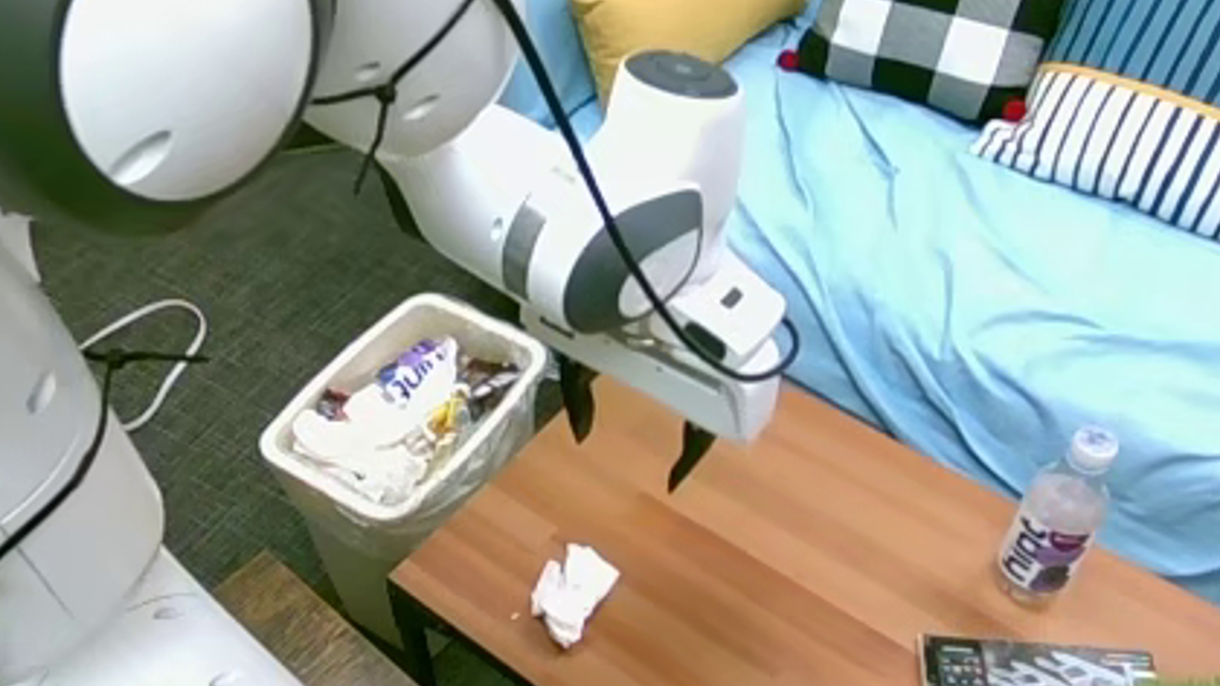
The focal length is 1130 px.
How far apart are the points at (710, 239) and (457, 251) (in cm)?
16.2
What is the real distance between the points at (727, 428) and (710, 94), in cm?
24.7
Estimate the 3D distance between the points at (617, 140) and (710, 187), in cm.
7.3
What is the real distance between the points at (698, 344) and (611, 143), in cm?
16.1
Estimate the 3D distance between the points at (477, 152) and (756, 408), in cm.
26.0
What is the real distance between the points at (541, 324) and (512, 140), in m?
0.216
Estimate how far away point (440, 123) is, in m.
0.445
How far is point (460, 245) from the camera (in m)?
0.666
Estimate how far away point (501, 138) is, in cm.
65.8
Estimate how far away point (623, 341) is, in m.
0.805
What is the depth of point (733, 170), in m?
0.686
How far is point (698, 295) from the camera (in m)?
0.736
